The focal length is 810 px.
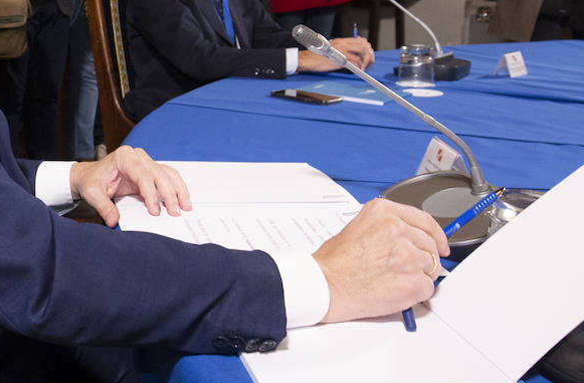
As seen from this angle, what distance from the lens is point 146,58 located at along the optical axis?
2.44 metres

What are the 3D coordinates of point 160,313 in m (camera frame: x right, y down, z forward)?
(-0.11, 0.10, 0.67)

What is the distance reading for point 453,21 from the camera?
5.55 meters

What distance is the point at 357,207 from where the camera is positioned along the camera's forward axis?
3.26ft

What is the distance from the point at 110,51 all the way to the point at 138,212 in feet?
5.05

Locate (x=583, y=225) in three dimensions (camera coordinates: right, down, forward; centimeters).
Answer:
(24, 3, 73)

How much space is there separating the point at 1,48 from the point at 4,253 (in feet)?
8.46

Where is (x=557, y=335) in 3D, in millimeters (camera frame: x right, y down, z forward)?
(195, 104, 647)

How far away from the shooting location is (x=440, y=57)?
2.06 metres

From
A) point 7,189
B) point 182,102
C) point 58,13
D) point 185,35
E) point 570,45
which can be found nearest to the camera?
point 7,189

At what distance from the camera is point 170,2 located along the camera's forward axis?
2.30m

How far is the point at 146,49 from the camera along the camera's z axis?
2.45m

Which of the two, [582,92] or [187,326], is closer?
[187,326]

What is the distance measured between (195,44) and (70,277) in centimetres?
164

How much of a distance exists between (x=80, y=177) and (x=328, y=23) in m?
3.54

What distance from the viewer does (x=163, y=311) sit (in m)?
0.67

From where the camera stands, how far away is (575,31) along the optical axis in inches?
161

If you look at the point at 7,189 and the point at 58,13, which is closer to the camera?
the point at 7,189

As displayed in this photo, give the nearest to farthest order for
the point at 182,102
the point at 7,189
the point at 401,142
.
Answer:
the point at 7,189 → the point at 401,142 → the point at 182,102

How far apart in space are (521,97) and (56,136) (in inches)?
92.2

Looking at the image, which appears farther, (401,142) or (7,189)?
(401,142)

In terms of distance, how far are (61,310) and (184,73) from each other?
5.61 ft

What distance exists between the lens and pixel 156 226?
35.1 inches
